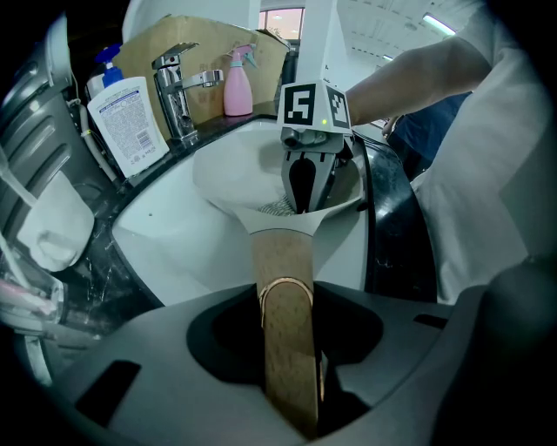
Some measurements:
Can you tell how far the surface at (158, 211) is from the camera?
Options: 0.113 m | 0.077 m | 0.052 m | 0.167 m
0.167 m
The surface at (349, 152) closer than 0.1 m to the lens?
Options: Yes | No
No
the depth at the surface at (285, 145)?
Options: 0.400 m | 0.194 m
0.194 m
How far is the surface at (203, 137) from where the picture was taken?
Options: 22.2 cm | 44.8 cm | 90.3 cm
22.2 cm
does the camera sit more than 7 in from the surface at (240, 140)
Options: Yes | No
Yes
